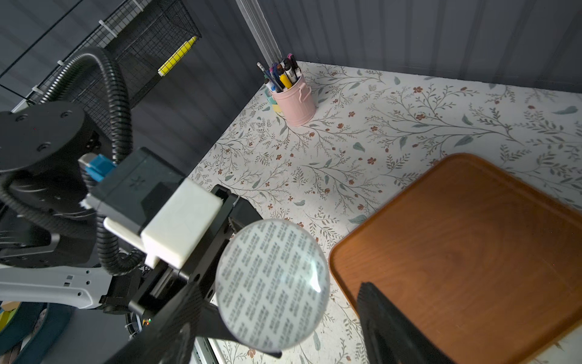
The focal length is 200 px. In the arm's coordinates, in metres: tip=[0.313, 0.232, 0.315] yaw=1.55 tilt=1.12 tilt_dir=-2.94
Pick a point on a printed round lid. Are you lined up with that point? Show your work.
Printed round lid: pixel (272, 284)
Spot straight below the gripper: (283, 295)
Offset right in the image ~ -0.004 m
Offset up in the image ~ 0.003 m
Image right, in the arm's axes = (cos(yaw), sin(yaw)) = (cos(1.55), sin(1.55)) = (0.021, 1.000)
Image up, in the arm's axes = (-sin(yaw), cos(yaw)) = (-1.000, 0.021)
Move = offset right * image right + offset up * image up = -0.004 * (0.021, 1.000) + 0.003 * (-1.000, 0.021) = (-0.003, -0.004) m
Goal = tip + move = (0.313, 0.232) + (-0.003, -0.004) = (0.310, 0.228) m
Length of the move = sqrt((-0.003)**2 + (-0.004)**2) = 0.005 m
Lined up (within 0.02 m)? 0.005 < 0.02, so yes
